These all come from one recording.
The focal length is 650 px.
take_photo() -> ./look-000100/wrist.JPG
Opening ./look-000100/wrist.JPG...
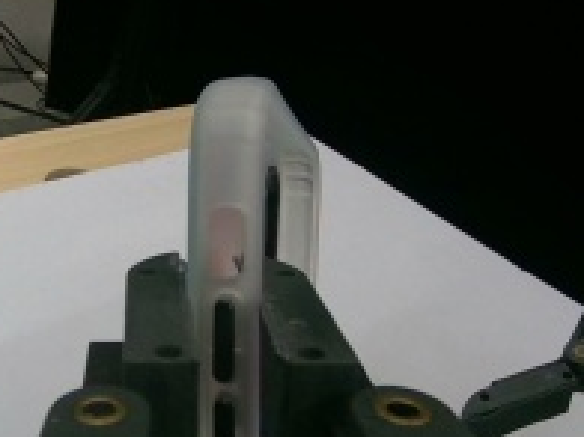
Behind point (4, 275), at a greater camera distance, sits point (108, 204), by 9.2 cm.
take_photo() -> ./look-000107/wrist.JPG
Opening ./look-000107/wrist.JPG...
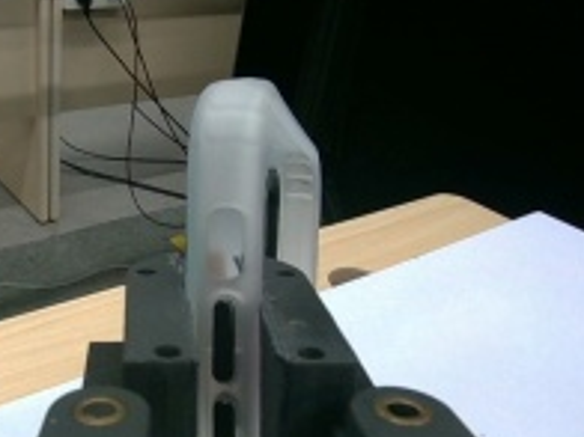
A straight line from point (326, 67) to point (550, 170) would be 50.9 cm long.
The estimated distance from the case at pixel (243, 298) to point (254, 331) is 0.5 cm.
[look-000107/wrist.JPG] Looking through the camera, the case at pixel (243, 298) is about 9.2 cm away.
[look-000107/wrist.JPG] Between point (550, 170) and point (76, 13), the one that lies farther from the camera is point (76, 13).
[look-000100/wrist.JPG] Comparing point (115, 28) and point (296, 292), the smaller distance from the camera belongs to point (296, 292).
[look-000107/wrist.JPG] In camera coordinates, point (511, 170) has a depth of 131.1 cm.
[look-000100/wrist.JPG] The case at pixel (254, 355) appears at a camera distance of 9.1 cm.
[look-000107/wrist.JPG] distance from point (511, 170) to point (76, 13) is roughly 104.1 cm
